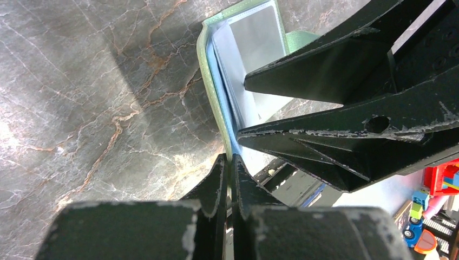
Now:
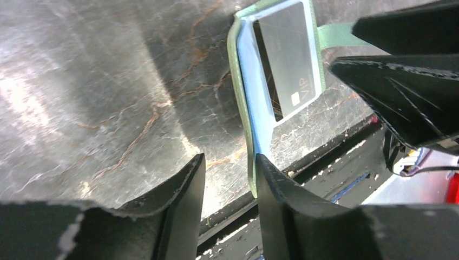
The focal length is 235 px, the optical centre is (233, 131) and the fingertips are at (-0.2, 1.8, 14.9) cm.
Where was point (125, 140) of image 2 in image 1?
[88, 159]
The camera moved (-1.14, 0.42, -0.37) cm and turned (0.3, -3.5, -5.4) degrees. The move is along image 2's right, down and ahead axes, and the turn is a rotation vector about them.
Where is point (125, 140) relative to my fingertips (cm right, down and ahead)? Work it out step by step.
Match in image 1: (88, 159)
Lens distortion: small
With the camera's turn undone = (88, 159) rotated by (-0.3, 3.5, 5.4) degrees = (105, 147)
Parallax in x = 105 − 125 = -20 px
Pixels from centre = 105 − 233 = -128 px
Depth = (focal length × move right − pixels from centre × move ahead) / parallax = (235 × (-1.14) − (-128) × (-0.37)) / (-20) = (-267.9 − 47.36) / (-20) = -315.26 / (-20) = 15.8 cm
Right of the camera = (x − centre x) × depth / focal length = (125 − 233) × 15.8 / 235 = -7.3 cm
Down from the camera = (y − centre y) × depth / focal length = (140 − 131) × 15.8 / 235 = 0.6 cm
Offset = (right, down, depth) − fingertips = (-7.3, 0.6, 15.8) − (-0.2, 1.8, 14.9) = (-7.1, -1.2, 0.9) cm
If I closed now, would that point be between the fingertips? no
